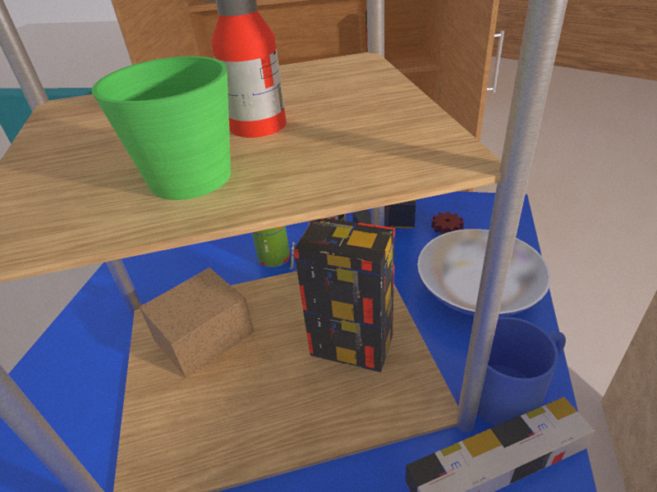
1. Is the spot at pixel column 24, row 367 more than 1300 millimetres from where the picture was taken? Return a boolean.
false
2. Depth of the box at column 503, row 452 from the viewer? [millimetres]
around 460 millimetres
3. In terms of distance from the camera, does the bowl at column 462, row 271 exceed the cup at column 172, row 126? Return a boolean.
true
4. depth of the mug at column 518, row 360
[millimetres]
around 557 millimetres
